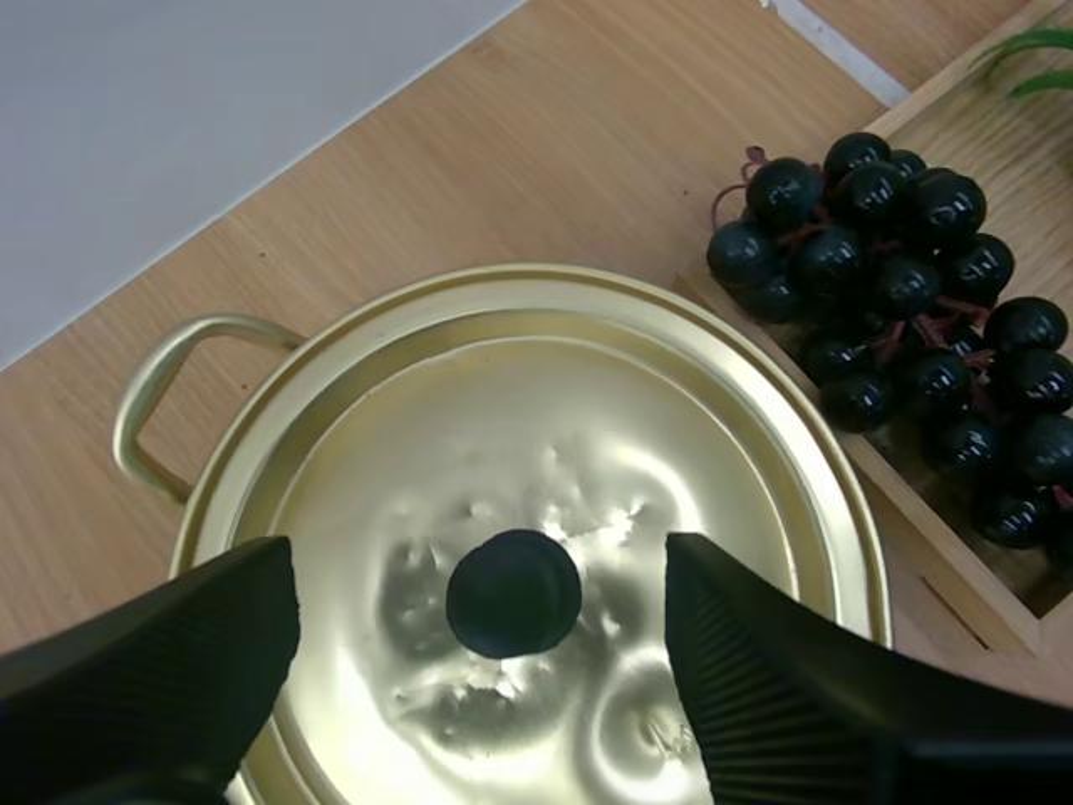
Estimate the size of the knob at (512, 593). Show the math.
Physical size ≈ 2.4 cm
Edges: (502, 533), (523, 655)
Size in the image = √((523 − 502)² + (655 − 533)²) = 124 px
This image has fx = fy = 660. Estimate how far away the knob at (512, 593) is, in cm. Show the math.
Depth = focal length × physical size / size in the image = 660 × 2.4 / 124 = 12.8 cm
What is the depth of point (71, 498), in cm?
24.4
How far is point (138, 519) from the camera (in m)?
0.241
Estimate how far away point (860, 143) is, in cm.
20.7
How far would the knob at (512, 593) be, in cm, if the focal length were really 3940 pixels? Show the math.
Depth = focal length × physical size / size in the image = 3940 × 2.4 / 124 = 76.3 cm
